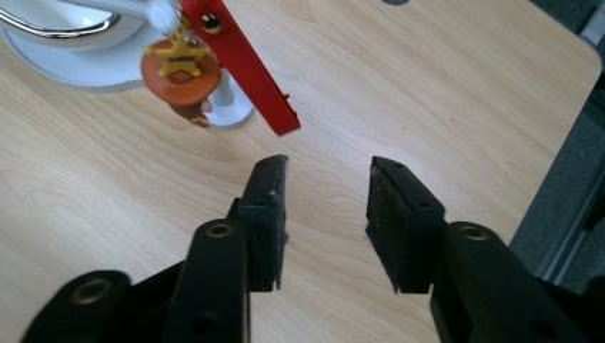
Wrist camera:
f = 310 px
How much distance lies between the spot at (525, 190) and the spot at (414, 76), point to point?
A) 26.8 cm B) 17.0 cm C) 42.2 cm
B)
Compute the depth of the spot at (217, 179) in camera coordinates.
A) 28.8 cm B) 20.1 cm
A)
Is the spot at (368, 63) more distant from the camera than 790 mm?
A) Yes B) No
B)
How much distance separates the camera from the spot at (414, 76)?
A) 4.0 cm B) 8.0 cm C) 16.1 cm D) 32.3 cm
D)
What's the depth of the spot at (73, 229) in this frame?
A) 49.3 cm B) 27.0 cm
B)
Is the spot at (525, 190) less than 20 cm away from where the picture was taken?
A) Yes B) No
B)
